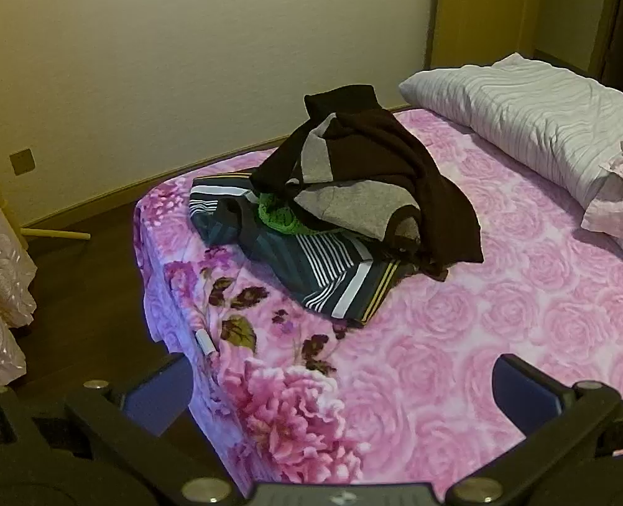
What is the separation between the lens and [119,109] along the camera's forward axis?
1.461 metres

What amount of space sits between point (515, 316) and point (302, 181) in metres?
0.410

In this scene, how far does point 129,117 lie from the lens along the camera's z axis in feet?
4.932

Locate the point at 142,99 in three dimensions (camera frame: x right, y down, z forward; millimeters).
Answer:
(-603, -535, 1492)

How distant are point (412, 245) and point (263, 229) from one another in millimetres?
237

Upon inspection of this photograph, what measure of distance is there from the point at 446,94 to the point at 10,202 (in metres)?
1.483

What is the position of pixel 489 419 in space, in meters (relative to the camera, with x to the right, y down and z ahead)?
(0.239, 0.229, 0.565)

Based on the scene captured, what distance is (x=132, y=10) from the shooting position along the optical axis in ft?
4.206

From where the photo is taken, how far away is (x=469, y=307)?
0.719 m

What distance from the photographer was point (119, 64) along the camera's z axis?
1.371 m

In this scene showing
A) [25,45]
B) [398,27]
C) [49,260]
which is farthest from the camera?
[398,27]

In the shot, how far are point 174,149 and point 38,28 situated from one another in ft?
2.312

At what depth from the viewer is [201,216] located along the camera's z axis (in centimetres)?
78.5

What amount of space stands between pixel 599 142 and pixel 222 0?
50.79 inches

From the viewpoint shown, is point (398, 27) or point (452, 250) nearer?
point (452, 250)

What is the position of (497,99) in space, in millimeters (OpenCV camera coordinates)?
(445, -371, 1008)

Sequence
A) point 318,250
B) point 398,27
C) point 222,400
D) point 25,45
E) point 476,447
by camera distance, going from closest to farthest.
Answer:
point 476,447, point 222,400, point 318,250, point 25,45, point 398,27

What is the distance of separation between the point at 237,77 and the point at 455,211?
3.905ft

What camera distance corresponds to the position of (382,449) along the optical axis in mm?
533

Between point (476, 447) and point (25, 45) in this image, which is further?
point (25, 45)

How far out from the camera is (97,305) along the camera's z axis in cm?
137.3

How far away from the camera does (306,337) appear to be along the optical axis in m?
0.653

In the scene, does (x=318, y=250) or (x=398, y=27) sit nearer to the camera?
(x=318, y=250)
